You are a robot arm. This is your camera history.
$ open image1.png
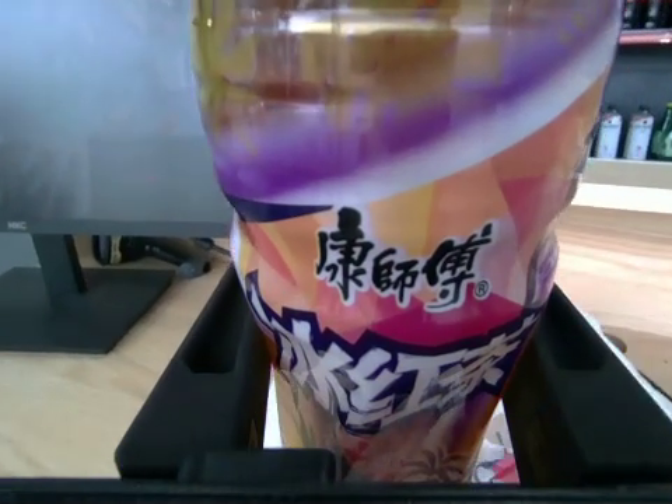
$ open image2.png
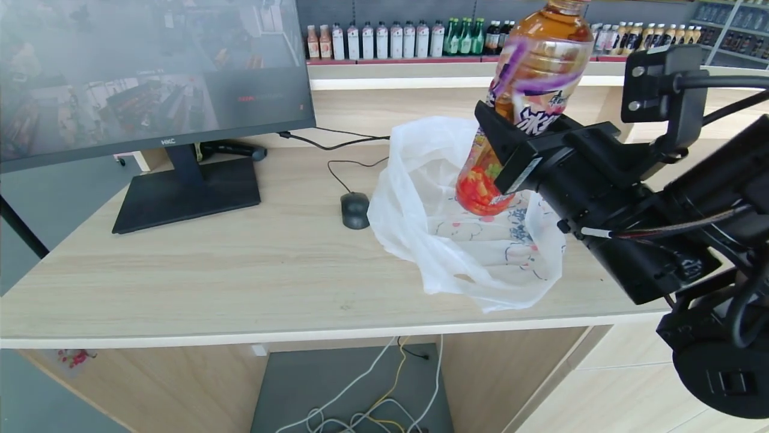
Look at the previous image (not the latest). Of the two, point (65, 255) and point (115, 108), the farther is point (65, 255).
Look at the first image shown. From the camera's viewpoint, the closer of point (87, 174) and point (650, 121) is point (87, 174).
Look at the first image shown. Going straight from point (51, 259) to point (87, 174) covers 137 mm.
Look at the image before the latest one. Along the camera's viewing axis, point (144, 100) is 476 mm out.
